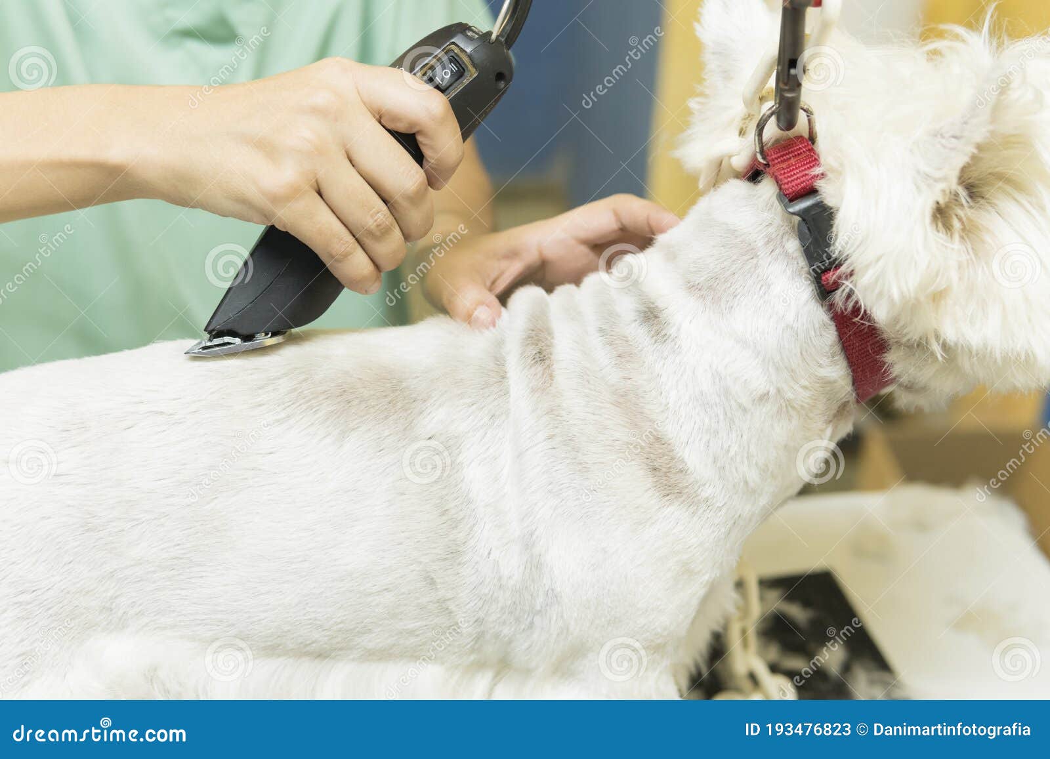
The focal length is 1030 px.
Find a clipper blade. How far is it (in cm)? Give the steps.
Pixel: (234, 344)
Opposite edges: (186, 351), (287, 336)
Size in the image = √((287 - 186)² + (351 - 336)²) = 102 px
Real size ≈ 4.4 cm
Distance = focal length · real size / size in the image = 1030 · 4.4 / 102 = 44.4 cm
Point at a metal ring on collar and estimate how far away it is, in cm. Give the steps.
Pixel: (766, 123)
Opposite edges: (755, 142), (813, 115)
Size in the image = √((813 - 755)² + (142 - 115)²) = 64 px
Real size ≈ 2.5 cm
Distance = focal length · real size / size in the image = 1030 · 2.5 / 64 = 40.2 cm
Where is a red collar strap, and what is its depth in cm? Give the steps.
Pixel: (824, 262)
Opposite edges: (780, 143), (879, 393)
Size in the image = √((879 - 780)² + (393 - 143)²) = 269 px
Real size ≈ 10.5 cm
Distance = focal length · real size / size in the image = 1030 · 10.5 / 269 = 40.2 cm
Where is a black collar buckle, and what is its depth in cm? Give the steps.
Pixel: (815, 236)
Opposite edges: (806, 195), (829, 297)
Size in the image = √((829 - 806)² + (297 - 195)²) = 105 px
Real size ≈ 4.0 cm
Distance = focal length · real size / size in the image = 1030 · 4.0 / 105 = 39.2 cm
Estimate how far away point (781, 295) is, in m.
0.410
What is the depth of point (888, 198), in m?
0.376
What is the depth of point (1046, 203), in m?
0.382
